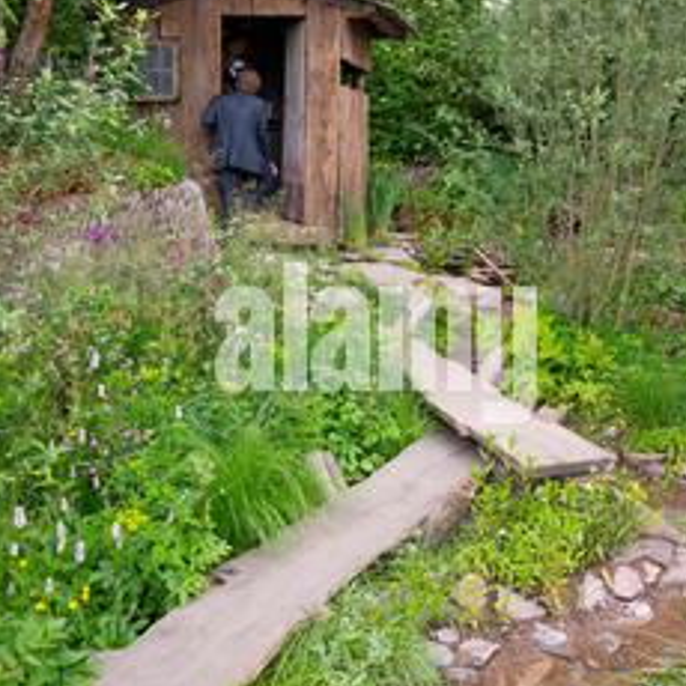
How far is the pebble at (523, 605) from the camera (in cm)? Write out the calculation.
Endpoints: (497, 594), (544, 615)
Physical span: about 22.8 cm
Apparent span = sqrt((544 - 497)^2 + (615 - 594)^2) = 51 px
Focal length: about 950 px
Distance from the camera = focal length * physical span / apparent span = 950 * 22.8 / 51 = 424.7 cm
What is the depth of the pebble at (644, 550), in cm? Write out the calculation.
Endpoints: (618, 552), (674, 556)
Physical span: about 27.6 cm
Apparent span = sqrt((674 - 618)^2 + (556 - 552)^2) = 56 px
Distance from the camera = focal length * physical span / apparent span = 950 * 27.6 / 56 = 468.2 cm
